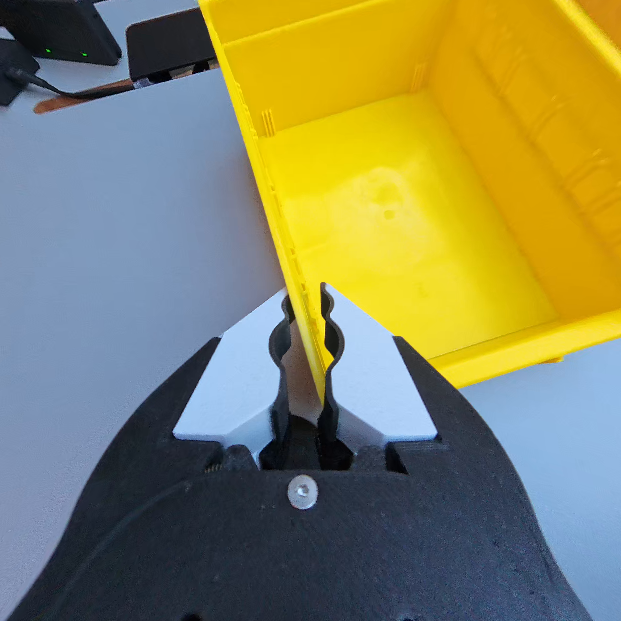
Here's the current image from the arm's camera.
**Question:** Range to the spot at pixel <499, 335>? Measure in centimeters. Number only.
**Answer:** 20.6

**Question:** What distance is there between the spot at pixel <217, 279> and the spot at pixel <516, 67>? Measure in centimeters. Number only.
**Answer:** 27.5

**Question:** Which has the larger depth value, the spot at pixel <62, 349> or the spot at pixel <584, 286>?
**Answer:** spot at pixel <62, 349>

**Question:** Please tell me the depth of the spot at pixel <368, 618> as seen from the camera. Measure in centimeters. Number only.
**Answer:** 3.7

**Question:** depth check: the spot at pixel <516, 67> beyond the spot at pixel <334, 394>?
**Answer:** yes

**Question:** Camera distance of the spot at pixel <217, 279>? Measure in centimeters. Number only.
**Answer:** 23.5

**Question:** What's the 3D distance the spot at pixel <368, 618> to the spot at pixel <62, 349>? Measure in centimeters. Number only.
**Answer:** 29.6

